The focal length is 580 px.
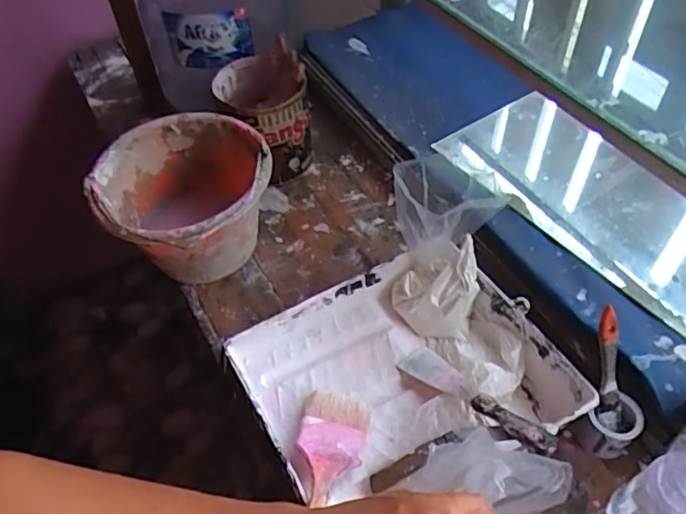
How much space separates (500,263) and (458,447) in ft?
0.869

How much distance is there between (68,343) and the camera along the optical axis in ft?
5.572

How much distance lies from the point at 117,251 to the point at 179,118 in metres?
1.016

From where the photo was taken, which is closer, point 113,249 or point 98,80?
point 98,80

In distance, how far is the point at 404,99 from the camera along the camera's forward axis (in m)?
1.078

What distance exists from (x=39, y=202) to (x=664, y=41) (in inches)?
66.83

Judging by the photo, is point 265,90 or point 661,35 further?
point 661,35

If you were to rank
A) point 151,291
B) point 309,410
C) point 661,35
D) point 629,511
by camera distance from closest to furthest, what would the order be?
point 629,511
point 309,410
point 661,35
point 151,291

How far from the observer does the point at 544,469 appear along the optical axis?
1.719 feet

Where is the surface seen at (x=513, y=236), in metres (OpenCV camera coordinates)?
(0.236, -0.028, 0.805)

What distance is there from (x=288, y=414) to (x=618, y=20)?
1.239 m

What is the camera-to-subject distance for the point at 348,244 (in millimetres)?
892

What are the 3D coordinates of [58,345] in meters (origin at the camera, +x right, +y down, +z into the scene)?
(-0.839, 0.263, 1.688)

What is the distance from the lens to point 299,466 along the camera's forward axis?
60.8 centimetres

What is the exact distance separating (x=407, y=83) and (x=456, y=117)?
14.1 centimetres

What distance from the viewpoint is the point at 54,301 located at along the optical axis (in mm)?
1745

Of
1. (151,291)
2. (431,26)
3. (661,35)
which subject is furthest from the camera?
(151,291)

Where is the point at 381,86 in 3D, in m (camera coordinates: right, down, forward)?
(0.073, -0.324, 1.095)

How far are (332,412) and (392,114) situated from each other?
1.899ft

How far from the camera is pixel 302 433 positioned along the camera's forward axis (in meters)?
0.629

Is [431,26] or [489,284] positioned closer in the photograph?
[489,284]

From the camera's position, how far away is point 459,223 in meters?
0.750

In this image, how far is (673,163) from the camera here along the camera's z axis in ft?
1.736
